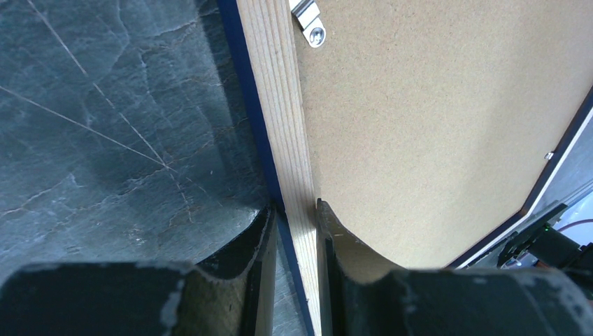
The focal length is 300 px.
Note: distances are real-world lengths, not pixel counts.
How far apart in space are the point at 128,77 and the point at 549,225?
0.735m

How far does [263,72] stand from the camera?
96 mm

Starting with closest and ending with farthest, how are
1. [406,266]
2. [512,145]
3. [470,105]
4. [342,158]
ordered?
1. [342,158]
2. [470,105]
3. [512,145]
4. [406,266]

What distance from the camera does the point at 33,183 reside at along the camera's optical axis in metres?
0.091

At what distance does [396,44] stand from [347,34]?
0.088 ft

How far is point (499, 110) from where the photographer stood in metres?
0.201

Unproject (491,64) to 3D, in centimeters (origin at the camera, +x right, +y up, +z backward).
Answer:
(10.4, 5.8, -16.5)

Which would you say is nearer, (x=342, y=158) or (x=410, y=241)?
(x=342, y=158)

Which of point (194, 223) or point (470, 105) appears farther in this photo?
point (470, 105)

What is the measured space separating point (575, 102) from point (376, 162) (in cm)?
24.3

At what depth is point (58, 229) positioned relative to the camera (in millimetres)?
103

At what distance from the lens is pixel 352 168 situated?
15.5 centimetres

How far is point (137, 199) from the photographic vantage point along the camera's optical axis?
11.2 cm

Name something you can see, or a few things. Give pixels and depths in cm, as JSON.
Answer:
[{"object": "wooden rail", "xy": [280, 104], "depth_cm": 10.6}, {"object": "clip", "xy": [310, 21], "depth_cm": 9.8}]

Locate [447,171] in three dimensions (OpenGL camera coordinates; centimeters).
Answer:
(10.1, -0.1, -21.0)

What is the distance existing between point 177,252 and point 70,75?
84 mm

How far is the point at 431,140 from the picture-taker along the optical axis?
0.178 metres

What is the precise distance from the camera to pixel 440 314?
3.0 centimetres
